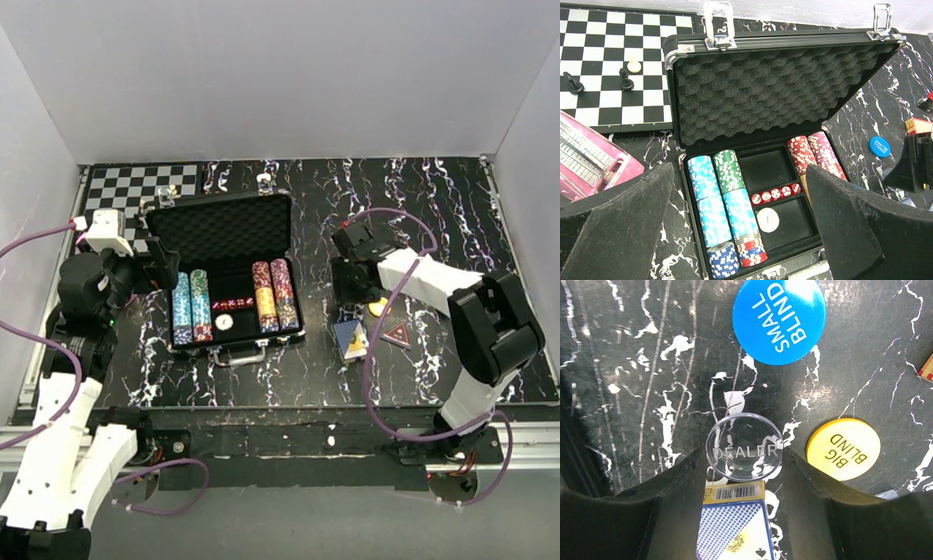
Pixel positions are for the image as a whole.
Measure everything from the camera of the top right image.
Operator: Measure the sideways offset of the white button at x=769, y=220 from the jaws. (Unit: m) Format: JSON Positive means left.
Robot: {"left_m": -0.05}
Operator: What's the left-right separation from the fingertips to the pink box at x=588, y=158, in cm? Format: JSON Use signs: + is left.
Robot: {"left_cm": 18}
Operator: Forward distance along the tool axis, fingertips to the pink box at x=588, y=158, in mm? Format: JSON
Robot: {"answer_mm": 74}
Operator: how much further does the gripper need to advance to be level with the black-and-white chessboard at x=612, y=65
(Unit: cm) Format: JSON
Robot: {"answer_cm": 31}
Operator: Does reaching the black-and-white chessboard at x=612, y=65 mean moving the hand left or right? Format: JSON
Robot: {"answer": "left"}
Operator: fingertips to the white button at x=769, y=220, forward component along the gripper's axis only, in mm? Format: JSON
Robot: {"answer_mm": 64}
